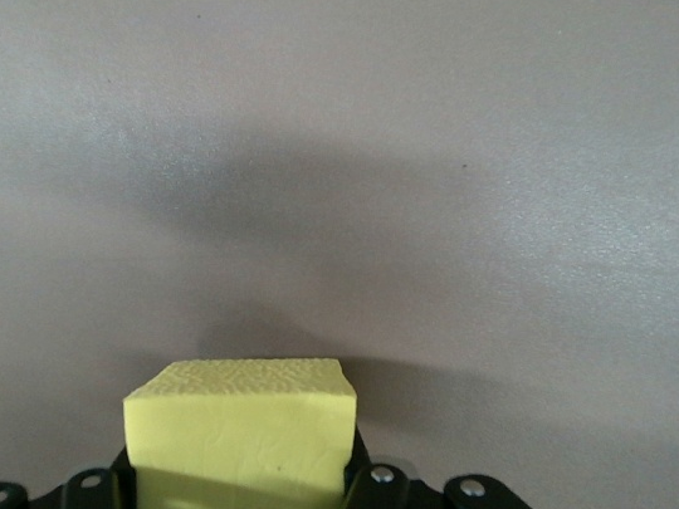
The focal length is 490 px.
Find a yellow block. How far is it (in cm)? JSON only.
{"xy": [238, 444], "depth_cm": 12.2}
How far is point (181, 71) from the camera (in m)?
0.199
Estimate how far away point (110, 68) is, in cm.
20.7
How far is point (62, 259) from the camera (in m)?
0.222
